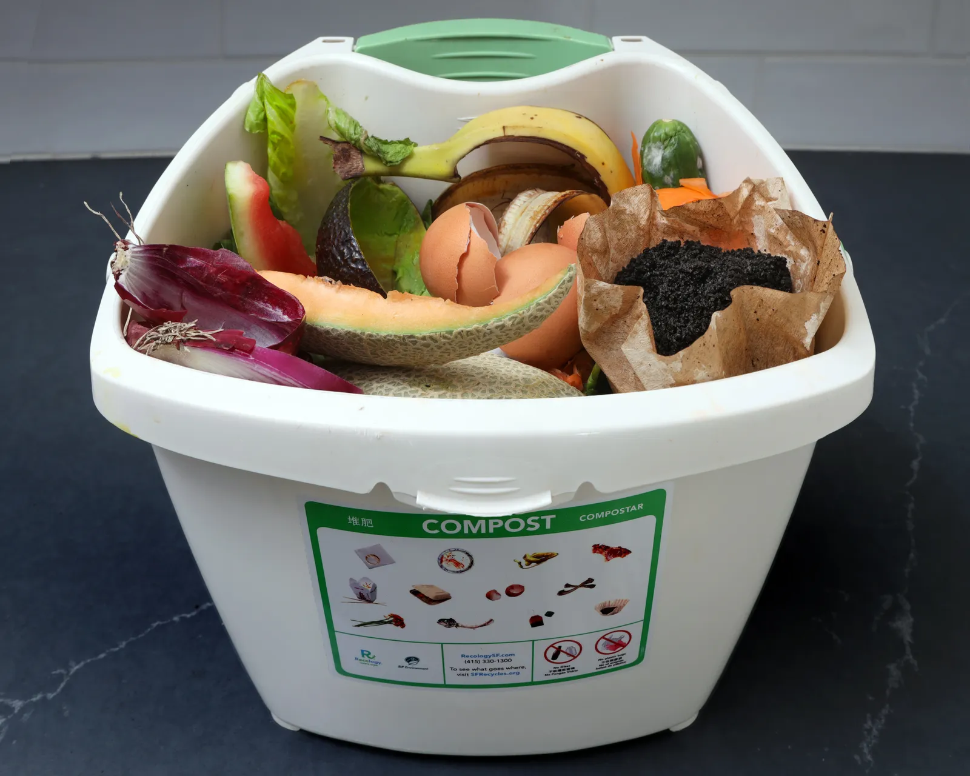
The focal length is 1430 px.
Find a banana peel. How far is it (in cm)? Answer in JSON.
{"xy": [504, 129], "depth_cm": 63.4}
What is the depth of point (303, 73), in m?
0.663
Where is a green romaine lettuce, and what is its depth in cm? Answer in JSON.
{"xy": [296, 153], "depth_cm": 64.2}
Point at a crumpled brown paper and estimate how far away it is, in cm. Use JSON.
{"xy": [729, 328], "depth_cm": 47.2}
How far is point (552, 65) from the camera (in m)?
0.691
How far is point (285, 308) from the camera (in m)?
0.489
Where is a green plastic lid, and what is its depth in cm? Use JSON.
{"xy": [484, 48], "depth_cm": 68.7}
